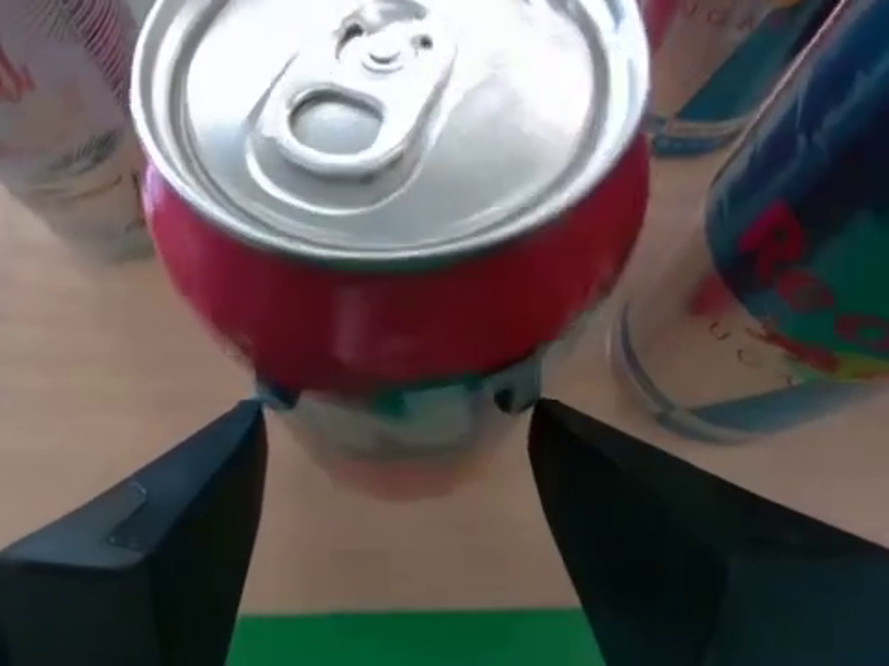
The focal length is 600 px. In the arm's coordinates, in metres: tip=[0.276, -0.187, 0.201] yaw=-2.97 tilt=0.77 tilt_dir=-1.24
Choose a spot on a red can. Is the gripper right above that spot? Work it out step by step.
Red can: pixel (397, 221)
Going straight down, the gripper lands at: (415, 436)
Error right in the picture ≈ 0.002 m
Error up in the picture ≈ 0.007 m
Picture right, in the arm's axes = (cos(yaw), sin(yaw)) = (cos(-2.97), sin(-2.97)) = (-0.985, -0.171)
Picture up, in the arm's axes = (-sin(yaw), cos(yaw)) = (0.171, -0.985)
Move = error right × picture right + error up × picture up = 0.002 × (-0.985, -0.171) + 0.007 × (0.171, -0.985) = (-0.001, -0.007) m
Goal = tip + move = (0.276, -0.187) + (-0.001, -0.007) = (0.275, -0.194) m
Distance to move = √((-0.001)² + (-0.007)²) = 0.007 m
Lined up (within 0.02 m)? 0.007 < 0.02, so yes
